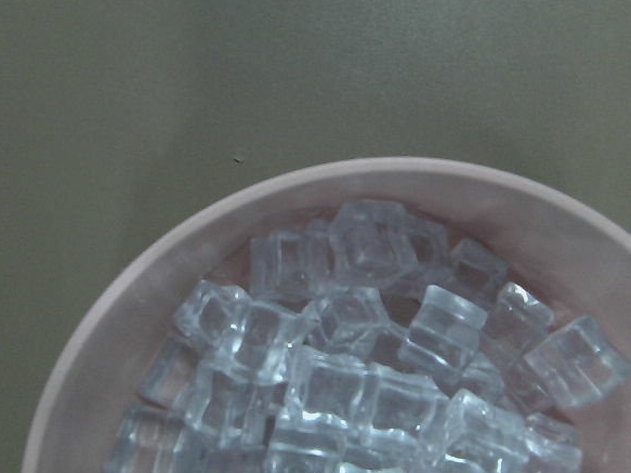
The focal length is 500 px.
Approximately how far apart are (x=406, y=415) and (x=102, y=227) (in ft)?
0.499

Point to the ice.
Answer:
(370, 389)

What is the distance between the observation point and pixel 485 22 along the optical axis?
22.5cm

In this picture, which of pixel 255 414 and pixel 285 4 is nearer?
pixel 255 414

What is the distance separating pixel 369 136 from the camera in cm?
22.6

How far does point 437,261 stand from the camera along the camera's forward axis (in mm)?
179

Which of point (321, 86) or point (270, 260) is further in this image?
point (321, 86)

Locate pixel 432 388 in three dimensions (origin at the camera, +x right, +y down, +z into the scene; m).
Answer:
(0.040, 0.052, 0.173)

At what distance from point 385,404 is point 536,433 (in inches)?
2.28

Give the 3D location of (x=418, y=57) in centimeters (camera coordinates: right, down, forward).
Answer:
(4.6, -8.0, 22.5)

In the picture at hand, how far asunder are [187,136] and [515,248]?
14.4cm

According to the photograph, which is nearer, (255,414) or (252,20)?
(255,414)

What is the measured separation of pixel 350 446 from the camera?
0.538 feet

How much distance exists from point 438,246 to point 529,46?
114 millimetres

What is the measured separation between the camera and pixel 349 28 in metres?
0.223

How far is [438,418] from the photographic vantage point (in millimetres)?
171

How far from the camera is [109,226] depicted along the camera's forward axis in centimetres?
22.4

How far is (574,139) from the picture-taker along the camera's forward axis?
23.1 cm
